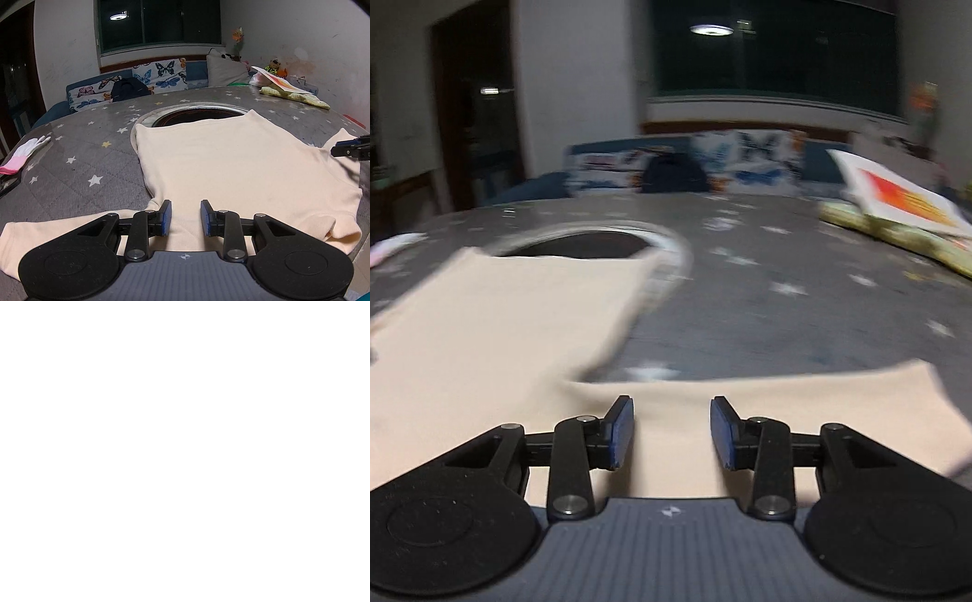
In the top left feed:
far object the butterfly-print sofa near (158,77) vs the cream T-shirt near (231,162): the butterfly-print sofa
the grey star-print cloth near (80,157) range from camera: 0.269 metres
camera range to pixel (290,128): 0.333 metres
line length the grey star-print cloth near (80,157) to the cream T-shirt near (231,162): 0.255 metres
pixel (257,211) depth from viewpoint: 0.163 metres
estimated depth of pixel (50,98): 1.462 metres
